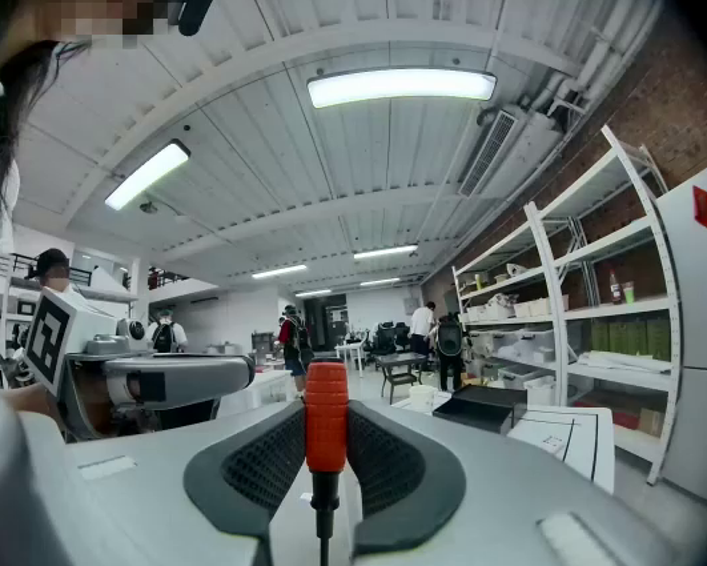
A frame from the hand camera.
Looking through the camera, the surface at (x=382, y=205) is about nine feet away.
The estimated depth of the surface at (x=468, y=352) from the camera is ten feet.
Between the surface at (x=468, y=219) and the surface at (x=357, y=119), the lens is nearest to the surface at (x=357, y=119).
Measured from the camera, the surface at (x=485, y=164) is six feet away.
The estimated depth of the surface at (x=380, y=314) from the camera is eighteen feet.
